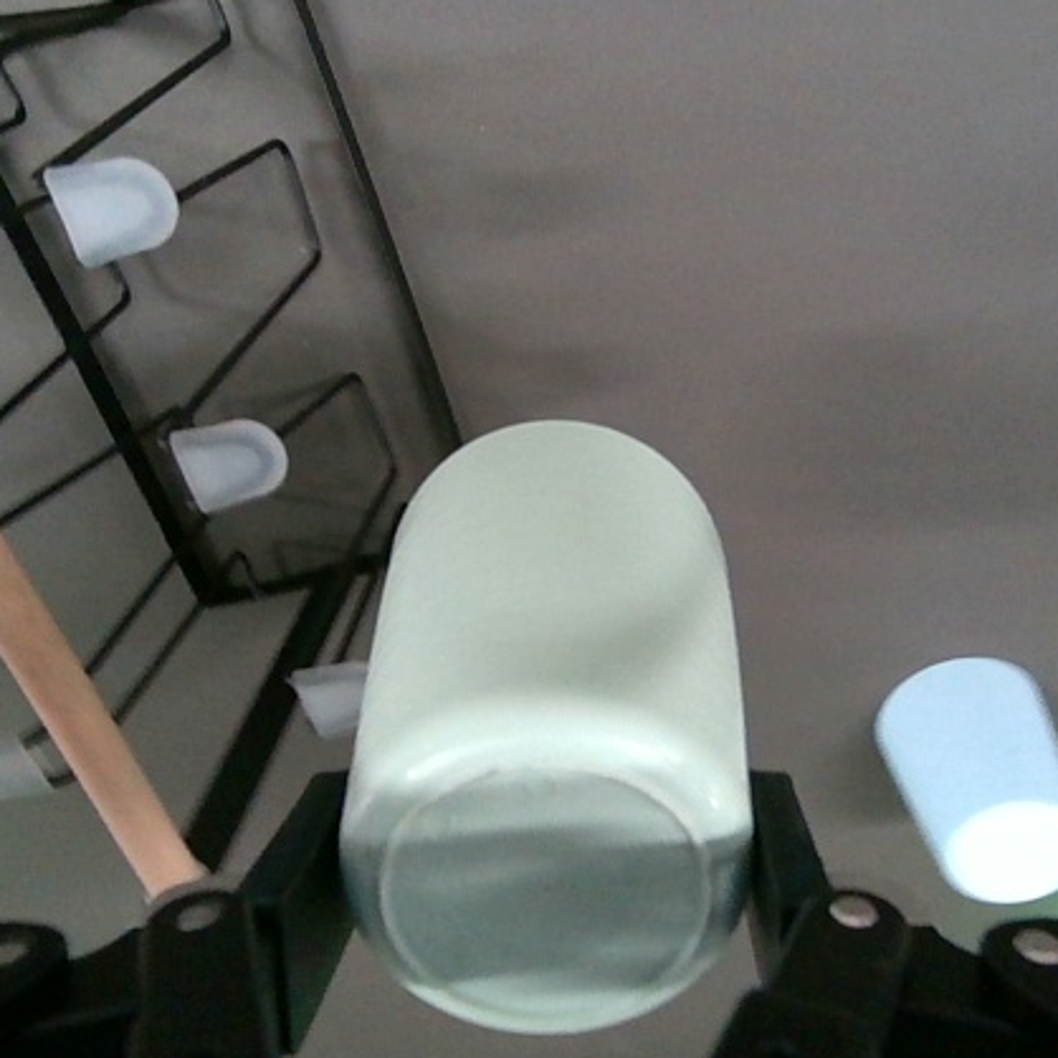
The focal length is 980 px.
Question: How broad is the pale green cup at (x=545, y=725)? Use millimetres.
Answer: 57

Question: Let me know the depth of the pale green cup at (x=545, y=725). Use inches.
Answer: 4.9

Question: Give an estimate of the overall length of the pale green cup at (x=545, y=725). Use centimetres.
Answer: 10.5

